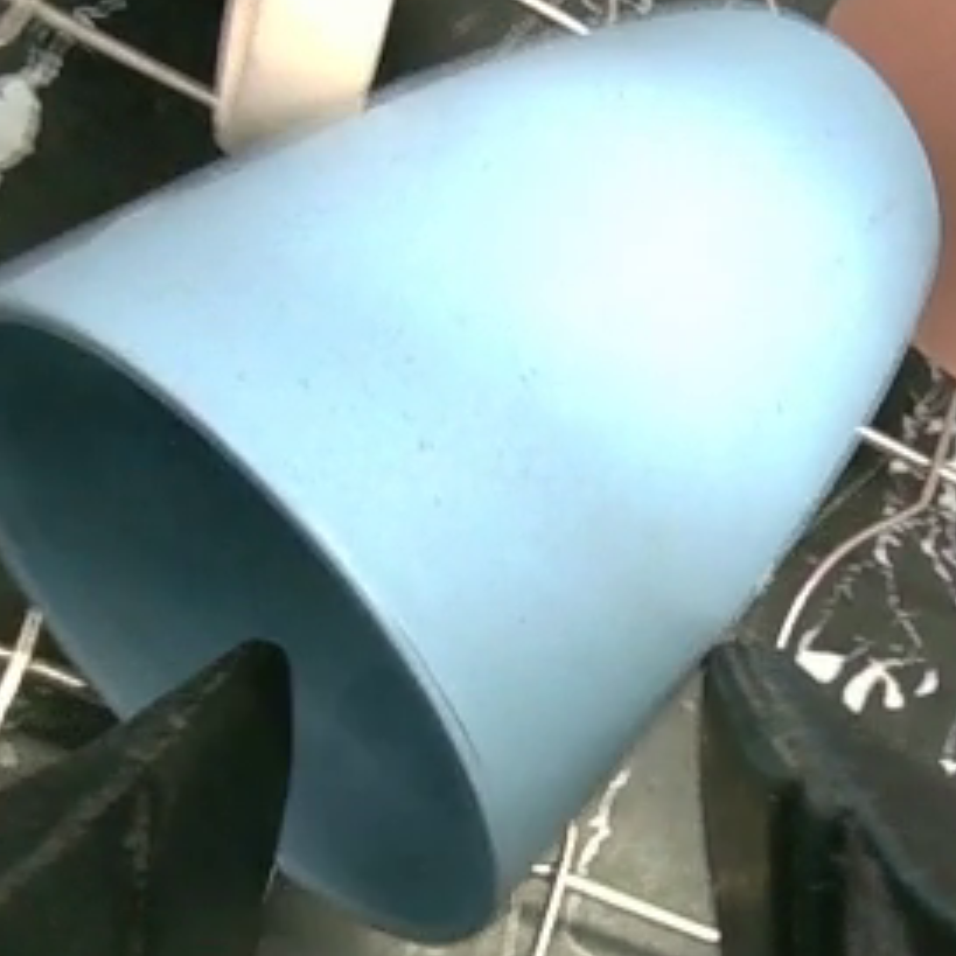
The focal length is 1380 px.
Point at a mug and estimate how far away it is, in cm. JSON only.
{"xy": [463, 393], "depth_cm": 11.4}
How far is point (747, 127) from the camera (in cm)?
14.7
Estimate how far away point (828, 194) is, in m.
0.150
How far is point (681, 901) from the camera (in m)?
0.242
